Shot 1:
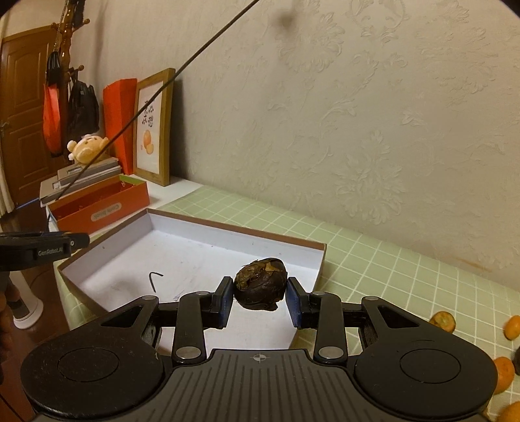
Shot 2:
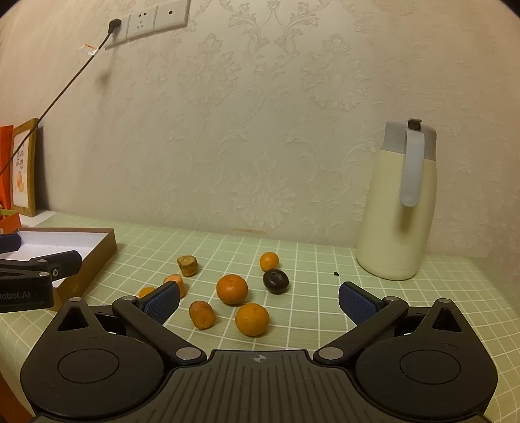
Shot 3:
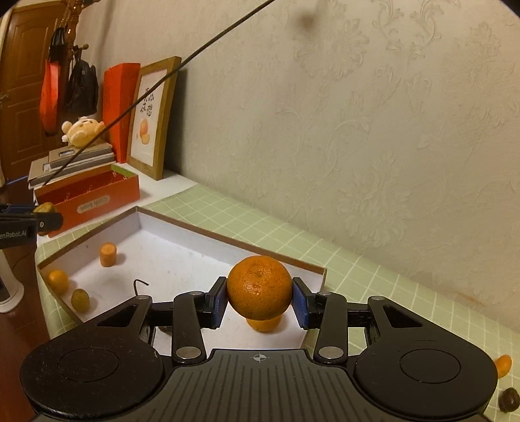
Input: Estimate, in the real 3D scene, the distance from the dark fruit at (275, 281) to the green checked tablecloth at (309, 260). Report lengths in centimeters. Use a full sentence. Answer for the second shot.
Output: Measured in 3D, the distance from the dark fruit at (275, 281) to the green checked tablecloth at (309, 260) is 12.5 centimetres.
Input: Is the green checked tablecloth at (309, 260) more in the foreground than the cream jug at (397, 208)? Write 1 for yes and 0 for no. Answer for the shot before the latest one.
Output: 0
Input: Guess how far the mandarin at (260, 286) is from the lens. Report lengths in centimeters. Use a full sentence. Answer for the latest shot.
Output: In camera coordinates, the mandarin at (260, 286) has a depth of 12.1 centimetres.
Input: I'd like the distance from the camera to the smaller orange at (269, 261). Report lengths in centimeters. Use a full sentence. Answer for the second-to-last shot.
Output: Relative to the camera, the smaller orange at (269, 261) sits at a depth of 40.3 centimetres.
